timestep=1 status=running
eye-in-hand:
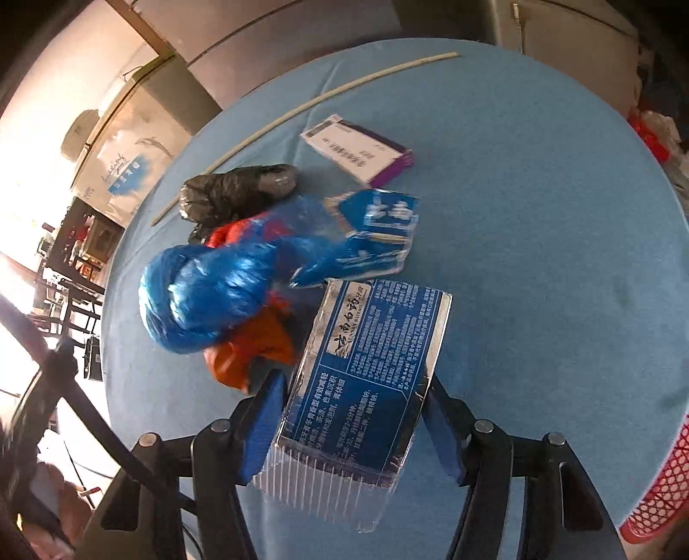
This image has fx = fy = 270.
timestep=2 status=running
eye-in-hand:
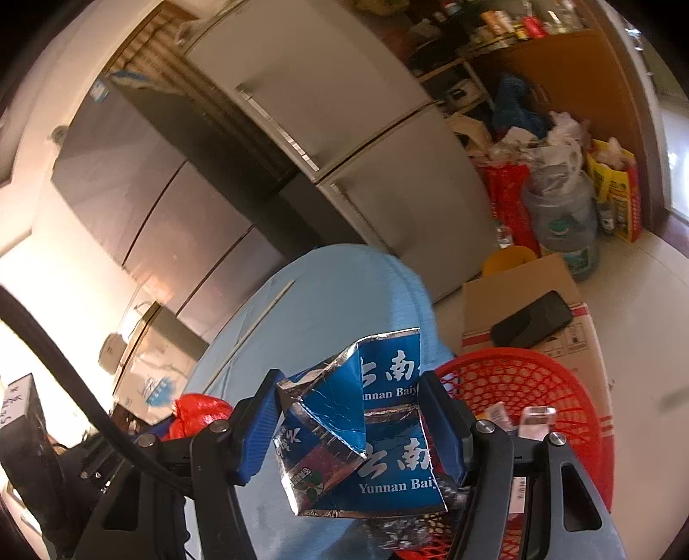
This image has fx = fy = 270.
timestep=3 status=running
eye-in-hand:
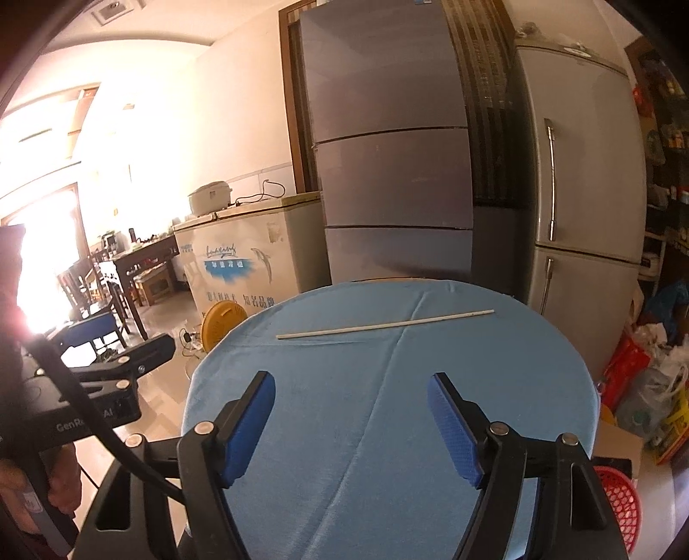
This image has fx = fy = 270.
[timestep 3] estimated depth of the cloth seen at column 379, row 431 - 380 millimetres.
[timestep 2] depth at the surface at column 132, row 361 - 1174 millimetres.
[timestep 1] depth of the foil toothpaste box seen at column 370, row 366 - 98 millimetres.
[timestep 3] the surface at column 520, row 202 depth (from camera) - 1083 millimetres.
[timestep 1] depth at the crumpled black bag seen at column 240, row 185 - 174 millimetres.
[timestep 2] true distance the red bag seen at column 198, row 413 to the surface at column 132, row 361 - 1528 millimetres.
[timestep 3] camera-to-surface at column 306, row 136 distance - 1609 millimetres.
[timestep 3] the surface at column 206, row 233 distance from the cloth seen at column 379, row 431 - 1530 millimetres.
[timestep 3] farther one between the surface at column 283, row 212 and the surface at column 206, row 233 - The surface at column 206, row 233.
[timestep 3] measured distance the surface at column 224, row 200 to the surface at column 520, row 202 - 1754 millimetres.
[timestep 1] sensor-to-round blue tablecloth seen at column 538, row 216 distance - 136 millimetres.
